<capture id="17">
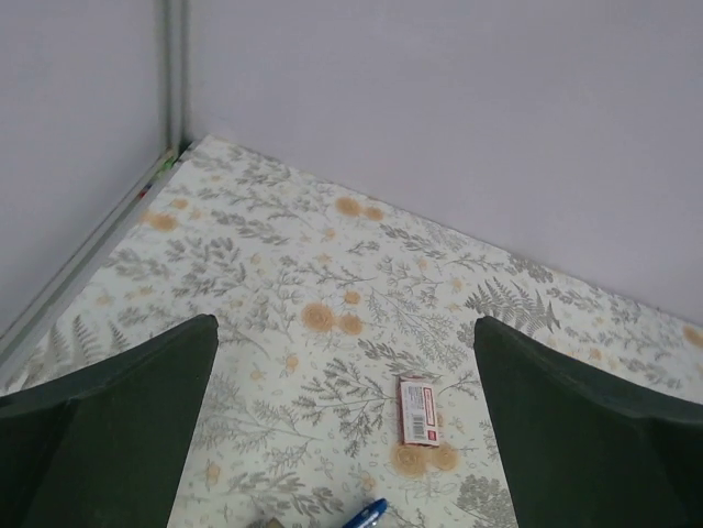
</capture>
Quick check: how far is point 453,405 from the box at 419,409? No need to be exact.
6 cm
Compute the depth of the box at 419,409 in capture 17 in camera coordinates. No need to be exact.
45 cm
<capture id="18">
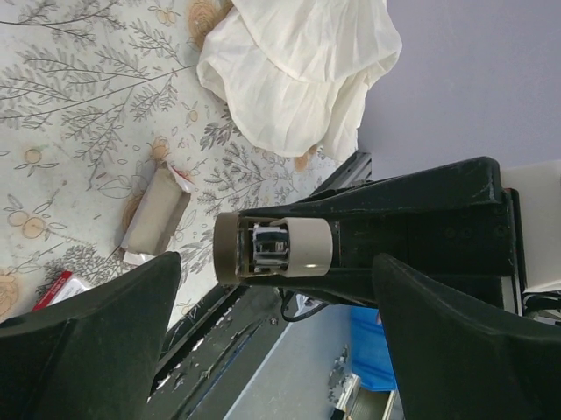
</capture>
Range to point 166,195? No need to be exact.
28 cm
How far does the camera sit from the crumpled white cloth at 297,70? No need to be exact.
38 cm
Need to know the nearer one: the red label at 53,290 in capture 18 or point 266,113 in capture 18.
the red label at 53,290 in capture 18
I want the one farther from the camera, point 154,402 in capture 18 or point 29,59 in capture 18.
point 154,402 in capture 18
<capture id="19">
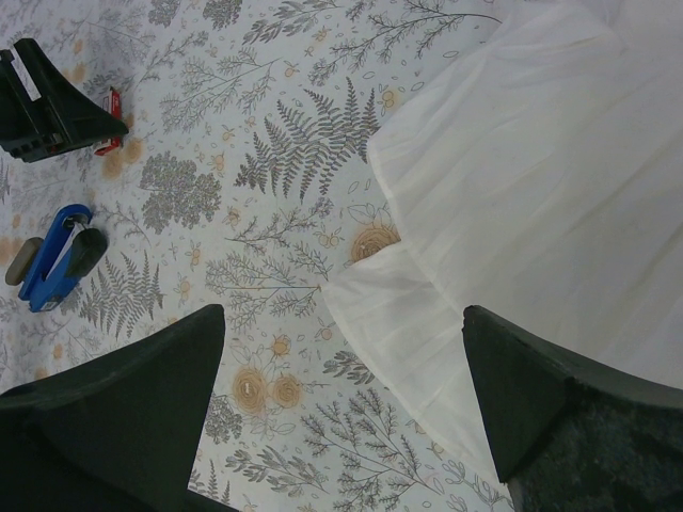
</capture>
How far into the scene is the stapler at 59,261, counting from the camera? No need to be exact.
49 cm
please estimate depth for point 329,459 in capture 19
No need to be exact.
33 cm
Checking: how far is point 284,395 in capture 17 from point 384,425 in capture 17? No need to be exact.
11 cm
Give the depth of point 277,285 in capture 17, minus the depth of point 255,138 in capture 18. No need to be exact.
15 cm
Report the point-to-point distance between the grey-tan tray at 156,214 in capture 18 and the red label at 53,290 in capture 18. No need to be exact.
9 cm
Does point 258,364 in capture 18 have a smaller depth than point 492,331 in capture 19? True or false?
false
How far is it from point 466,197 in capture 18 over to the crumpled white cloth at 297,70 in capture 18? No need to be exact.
28 cm
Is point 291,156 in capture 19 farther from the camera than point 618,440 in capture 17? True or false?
true
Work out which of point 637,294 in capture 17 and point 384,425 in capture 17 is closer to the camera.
point 384,425 in capture 17
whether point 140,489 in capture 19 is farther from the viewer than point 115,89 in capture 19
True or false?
false
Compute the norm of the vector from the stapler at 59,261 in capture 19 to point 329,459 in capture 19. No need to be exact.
40 cm
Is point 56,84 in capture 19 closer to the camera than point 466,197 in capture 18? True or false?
false
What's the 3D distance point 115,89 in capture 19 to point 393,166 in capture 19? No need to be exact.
40 cm
